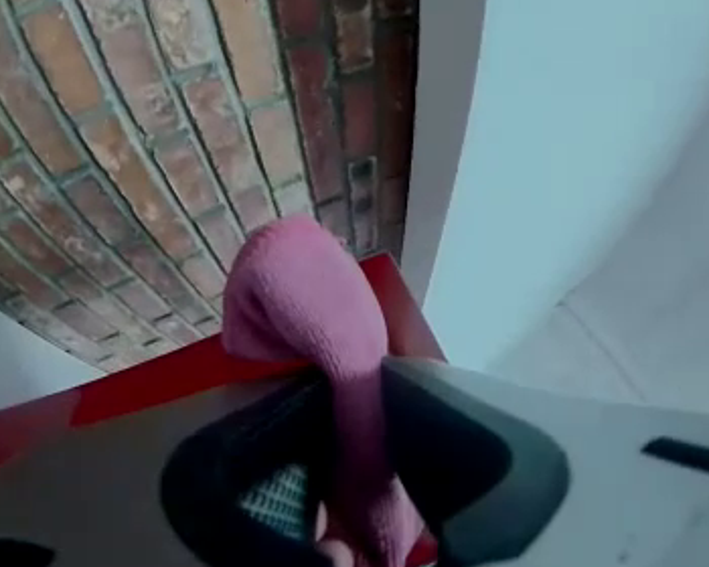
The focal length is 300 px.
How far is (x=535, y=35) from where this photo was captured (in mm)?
197

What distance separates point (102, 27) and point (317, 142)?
0.885 ft

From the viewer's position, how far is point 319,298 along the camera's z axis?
0.102m

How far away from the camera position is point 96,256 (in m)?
0.345

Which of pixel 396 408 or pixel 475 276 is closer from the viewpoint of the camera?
pixel 396 408

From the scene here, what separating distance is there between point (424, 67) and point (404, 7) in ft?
0.266

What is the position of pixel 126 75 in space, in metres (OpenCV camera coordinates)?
(-0.219, -0.183, 0.204)

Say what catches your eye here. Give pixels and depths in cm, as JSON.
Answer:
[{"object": "pink cloth", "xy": [327, 367], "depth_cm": 10.4}, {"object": "red box", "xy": [116, 401], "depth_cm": 18.3}]

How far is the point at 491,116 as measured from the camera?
0.262 metres

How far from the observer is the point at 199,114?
0.884ft

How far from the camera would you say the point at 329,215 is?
19.10 inches

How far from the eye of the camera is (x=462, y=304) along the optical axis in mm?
727

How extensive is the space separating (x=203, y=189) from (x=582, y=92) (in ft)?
1.665

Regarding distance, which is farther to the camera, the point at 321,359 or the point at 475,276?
the point at 475,276

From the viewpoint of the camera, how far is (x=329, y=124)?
348 mm

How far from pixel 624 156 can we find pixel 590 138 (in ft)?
1.080

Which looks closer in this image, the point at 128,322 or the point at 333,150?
the point at 333,150

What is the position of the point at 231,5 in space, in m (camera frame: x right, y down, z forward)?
(-0.116, -0.247, 0.195)
